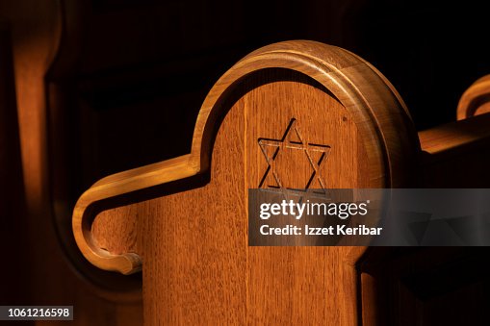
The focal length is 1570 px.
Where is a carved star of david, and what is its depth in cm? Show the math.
Position in the image: (296, 145)
Endpoints: (259, 138), (325, 188)
Size in the image = sqrt((325 - 259)^2 + (188 - 138)^2) = 83 px
Actual size: about 9.2 cm
Depth = focal length * actual size / size in the image = 1570 * 9.2 / 83 = 174.0 cm
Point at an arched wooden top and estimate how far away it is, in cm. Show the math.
Position in the image: (298, 58)
Endpoints: (73, 213), (394, 89)
Size in the image = sqrt((394 - 73)^2 + (213 - 89)^2) = 344 px
Actual size: about 37.2 cm
Depth = focal length * actual size / size in the image = 1570 * 37.2 / 344 = 169.8 cm
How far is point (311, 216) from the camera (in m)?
1.753
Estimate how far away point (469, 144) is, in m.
1.768
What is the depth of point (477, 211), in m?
1.783
